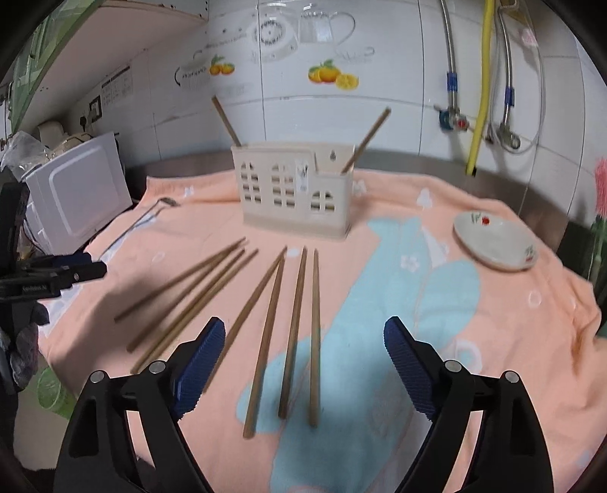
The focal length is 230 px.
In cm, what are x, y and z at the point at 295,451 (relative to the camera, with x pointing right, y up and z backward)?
(-0.6, -15.0, -13.6)

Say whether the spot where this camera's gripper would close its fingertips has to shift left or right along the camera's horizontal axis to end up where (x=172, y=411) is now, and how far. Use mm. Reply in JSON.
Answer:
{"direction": "left", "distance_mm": 41}

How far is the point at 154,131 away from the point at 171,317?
0.54 metres

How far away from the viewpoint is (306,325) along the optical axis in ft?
0.79

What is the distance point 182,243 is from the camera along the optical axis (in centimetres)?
37.6

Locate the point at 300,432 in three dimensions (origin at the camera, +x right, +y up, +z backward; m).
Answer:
(-0.002, -0.140, -0.150)

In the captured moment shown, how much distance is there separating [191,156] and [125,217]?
8.79 inches

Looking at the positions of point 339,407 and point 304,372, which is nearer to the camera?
point 339,407

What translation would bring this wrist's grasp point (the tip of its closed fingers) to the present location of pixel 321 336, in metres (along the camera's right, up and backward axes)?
(0.018, -0.044, -0.099)

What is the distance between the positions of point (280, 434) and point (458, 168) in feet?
1.74

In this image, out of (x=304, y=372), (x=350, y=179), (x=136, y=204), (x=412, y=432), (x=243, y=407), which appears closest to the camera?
(x=412, y=432)

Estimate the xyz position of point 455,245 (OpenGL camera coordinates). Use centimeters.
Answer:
(26.8, 2.2, -34.6)

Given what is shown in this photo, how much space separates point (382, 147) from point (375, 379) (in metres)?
0.43

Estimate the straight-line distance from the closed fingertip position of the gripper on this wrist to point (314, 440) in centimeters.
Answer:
10.9

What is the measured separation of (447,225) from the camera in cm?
39.0

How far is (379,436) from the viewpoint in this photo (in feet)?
0.46

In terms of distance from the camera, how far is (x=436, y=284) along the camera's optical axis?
0.28 meters

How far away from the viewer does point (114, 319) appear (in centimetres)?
23.5

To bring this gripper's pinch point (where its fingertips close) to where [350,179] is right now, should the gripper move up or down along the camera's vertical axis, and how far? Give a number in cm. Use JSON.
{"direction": "up", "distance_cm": 14.9}

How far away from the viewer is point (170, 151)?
51.4cm

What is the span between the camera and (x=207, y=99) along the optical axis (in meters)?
0.42

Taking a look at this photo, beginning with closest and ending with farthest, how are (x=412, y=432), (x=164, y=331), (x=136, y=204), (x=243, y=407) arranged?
(x=412, y=432) → (x=243, y=407) → (x=164, y=331) → (x=136, y=204)

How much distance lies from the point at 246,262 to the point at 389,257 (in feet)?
0.68

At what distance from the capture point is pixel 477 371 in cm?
16.6

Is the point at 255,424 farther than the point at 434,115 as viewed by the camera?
No

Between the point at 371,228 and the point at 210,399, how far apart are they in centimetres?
35.2

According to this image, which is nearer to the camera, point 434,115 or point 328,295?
point 328,295
